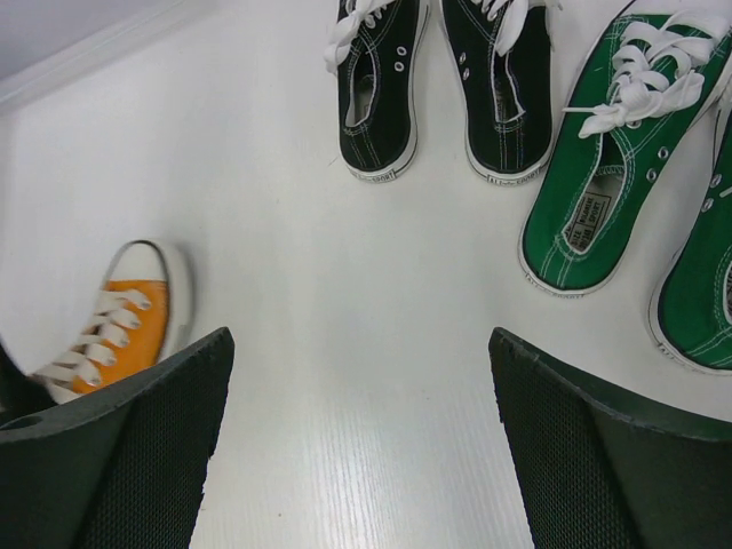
Taking the black canvas sneaker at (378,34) as the fixed target, in which direction, right or left, must the orange shoe at (141,320) travel within the frame?
=> right
With respect to the image's vertical axis, is the orange shoe at (141,320) displaced down or up from the black canvas sneaker?
=> down
If the gripper were moved 16cm forward, would its fingertips pass beyond the black canvas sneaker? Write 1 for yes and 0 for no.
=> 0
Which side of the frame should the green shoe at (657,71) be slid toward to align with the gripper?
=> left
